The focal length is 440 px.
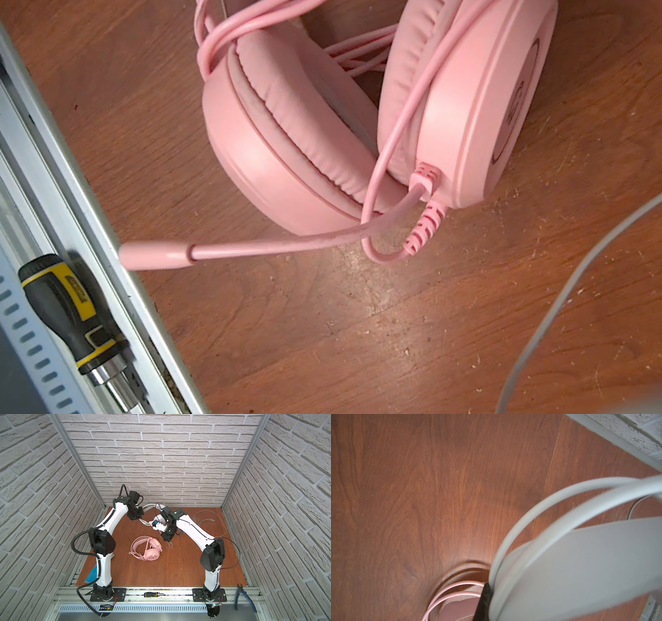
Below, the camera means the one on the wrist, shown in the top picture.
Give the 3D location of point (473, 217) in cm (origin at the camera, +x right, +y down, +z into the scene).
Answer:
(8.3, 0.6, 24.7)

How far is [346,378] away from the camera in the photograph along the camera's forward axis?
0.30m

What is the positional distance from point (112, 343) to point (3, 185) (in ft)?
0.44

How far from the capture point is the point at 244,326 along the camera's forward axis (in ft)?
1.06

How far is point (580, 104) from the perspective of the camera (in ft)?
0.70

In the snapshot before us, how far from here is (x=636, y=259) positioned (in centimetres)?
21.4

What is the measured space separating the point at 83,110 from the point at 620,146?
0.34 meters

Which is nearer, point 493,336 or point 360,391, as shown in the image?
point 493,336

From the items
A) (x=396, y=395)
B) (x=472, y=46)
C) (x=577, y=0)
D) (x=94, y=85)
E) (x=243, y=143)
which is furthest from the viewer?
(x=94, y=85)

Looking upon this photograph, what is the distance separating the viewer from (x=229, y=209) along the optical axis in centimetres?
31.2

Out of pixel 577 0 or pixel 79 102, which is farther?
pixel 79 102

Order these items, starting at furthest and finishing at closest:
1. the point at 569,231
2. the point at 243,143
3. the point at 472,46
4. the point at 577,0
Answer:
1. the point at 569,231
2. the point at 577,0
3. the point at 243,143
4. the point at 472,46

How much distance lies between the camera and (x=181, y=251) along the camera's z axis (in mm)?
157

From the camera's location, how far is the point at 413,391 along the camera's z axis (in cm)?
28.2

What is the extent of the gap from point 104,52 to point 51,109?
59 millimetres

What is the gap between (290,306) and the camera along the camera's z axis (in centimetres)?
30.7

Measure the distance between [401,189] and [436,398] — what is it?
0.15 meters

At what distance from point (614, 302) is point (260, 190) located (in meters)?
0.20

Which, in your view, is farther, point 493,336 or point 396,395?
point 396,395

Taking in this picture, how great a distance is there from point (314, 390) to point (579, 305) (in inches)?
7.16

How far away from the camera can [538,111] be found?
22.2 centimetres

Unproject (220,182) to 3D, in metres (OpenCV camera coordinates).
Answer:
(-0.068, -0.015, 0.311)

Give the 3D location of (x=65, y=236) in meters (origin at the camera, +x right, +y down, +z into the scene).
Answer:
(-0.184, 0.020, 0.369)
